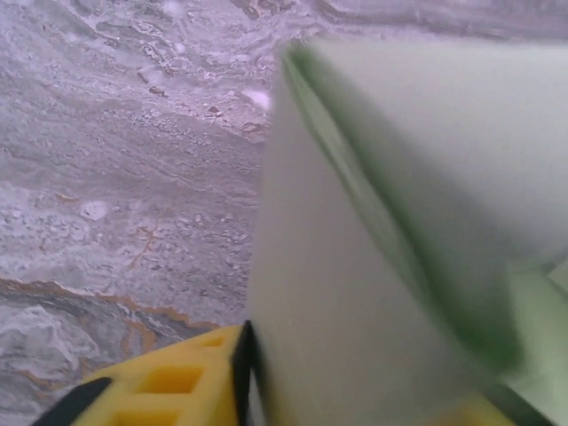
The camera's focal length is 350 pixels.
1. Between the point at <499, 13> and the point at <91, 203>, which is further from where the shot was taken? Use a full sentence.
In terms of distance to the camera, between the point at <91, 203> and the point at <499, 13> the larger belongs to the point at <499, 13>.
2. how far away is the point at <157, 206> from the camera in this shot
In centimeters, please. A rough figure will do. Use a full sentence.
The point at <157, 206> has a depth from the camera of 16 cm.
3. Estimate the distance between the camera and the point at <262, 177>. In centimeters, please. A rough figure will do. Use a full sentence.
The camera is separated from the point at <262, 177> by 18 cm.
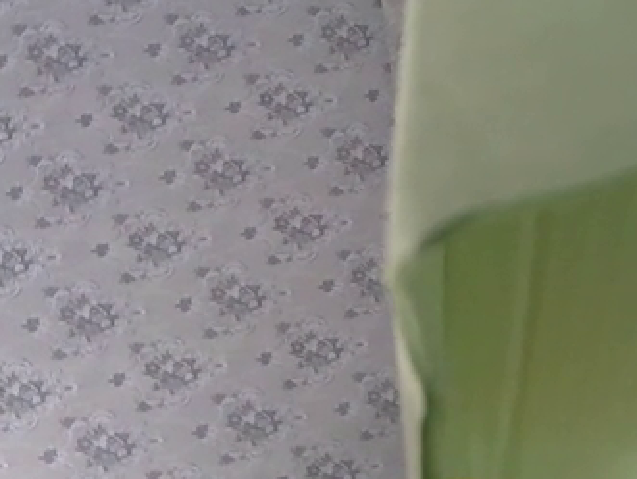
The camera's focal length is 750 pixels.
4. how far away is the point at <14, 47> from the camera in this shot
In centimeters, please. A rough figure will do. Use a full sentence.
The point at <14, 47> has a depth from the camera of 70 cm.
5. Estimate the distance between the camera and the point at <141, 129>. In centimeters, please. A rough figure will do. Use a full sentence.
The camera is separated from the point at <141, 129> by 70 cm.
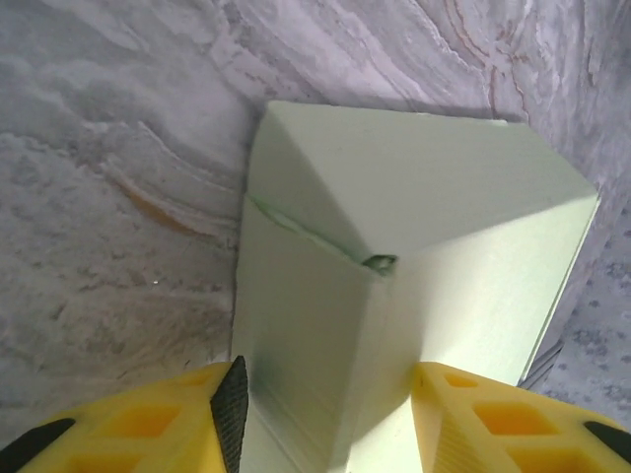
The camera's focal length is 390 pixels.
6. how far away is the point at <179, 326> from the camera in this shot
In centimeters, please. A rough figure will do. Use a full sentence.
The point at <179, 326> has a depth from the camera of 9 cm.
7. Estimate the distance between the camera and the point at <66, 190>. In centimeters, please. A rough figure will do. Use a full sentence.
The camera is separated from the point at <66, 190> by 6 cm.
